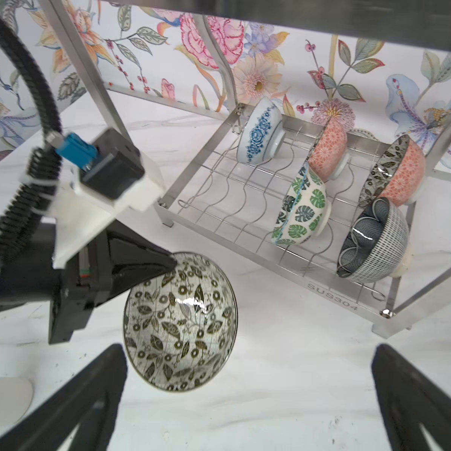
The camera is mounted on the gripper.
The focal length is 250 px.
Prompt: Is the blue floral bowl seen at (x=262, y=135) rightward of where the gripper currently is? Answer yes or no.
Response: yes

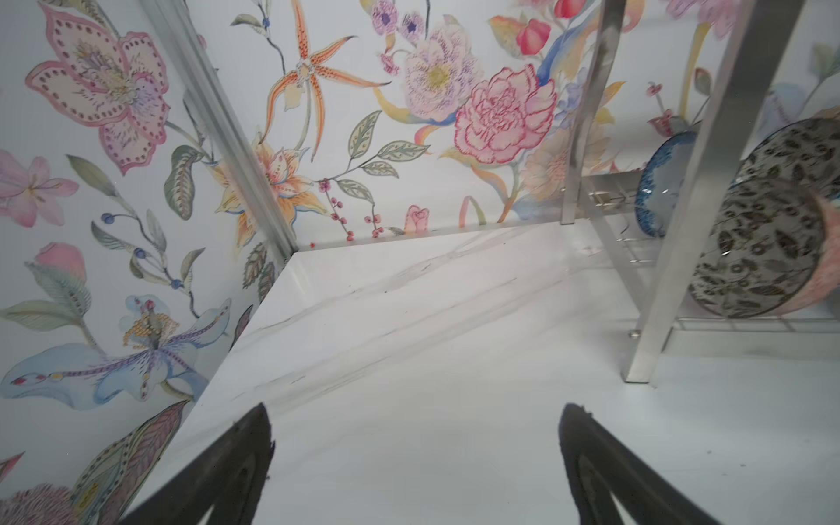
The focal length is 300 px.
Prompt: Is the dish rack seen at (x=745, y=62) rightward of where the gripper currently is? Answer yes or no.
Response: yes

